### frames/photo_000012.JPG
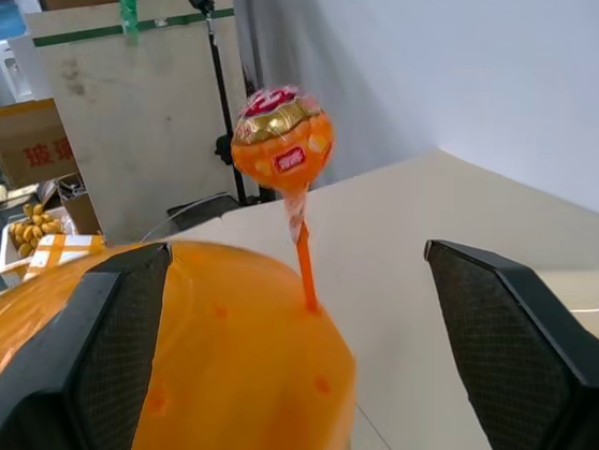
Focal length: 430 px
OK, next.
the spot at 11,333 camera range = 14.3 cm
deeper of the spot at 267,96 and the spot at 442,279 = The spot at 267,96
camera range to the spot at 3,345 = 13.9 cm
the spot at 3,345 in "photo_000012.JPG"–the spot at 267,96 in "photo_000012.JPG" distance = 12.2 cm
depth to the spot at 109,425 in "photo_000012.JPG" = 6.5 cm
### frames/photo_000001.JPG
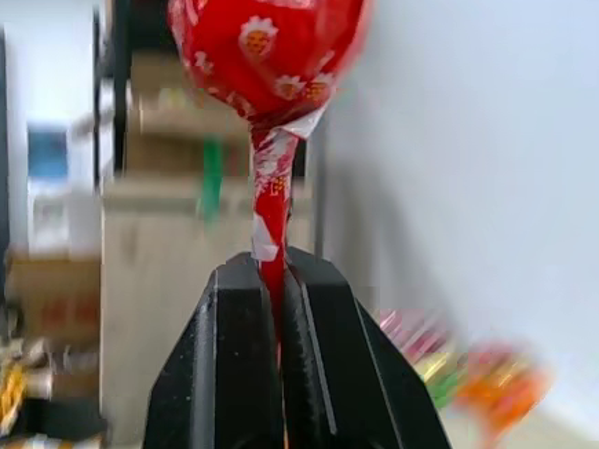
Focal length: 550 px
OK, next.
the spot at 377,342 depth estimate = 6.9 cm
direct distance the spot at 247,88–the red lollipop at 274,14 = 1.2 cm
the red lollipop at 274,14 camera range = 8.1 cm
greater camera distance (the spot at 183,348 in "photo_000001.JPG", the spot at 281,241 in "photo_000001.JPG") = The spot at 281,241 in "photo_000001.JPG"
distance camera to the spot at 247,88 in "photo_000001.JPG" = 8.7 cm
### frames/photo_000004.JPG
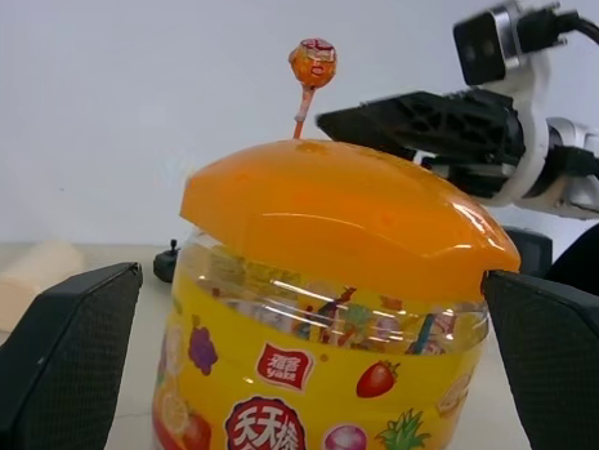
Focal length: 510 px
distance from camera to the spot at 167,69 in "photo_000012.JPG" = 90.0 cm
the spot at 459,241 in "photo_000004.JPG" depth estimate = 15.3 cm
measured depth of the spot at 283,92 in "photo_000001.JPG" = 8.6 cm
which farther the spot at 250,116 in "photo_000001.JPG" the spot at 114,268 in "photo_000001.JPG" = The spot at 114,268 in "photo_000001.JPG"
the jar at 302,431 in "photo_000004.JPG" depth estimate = 15.6 cm
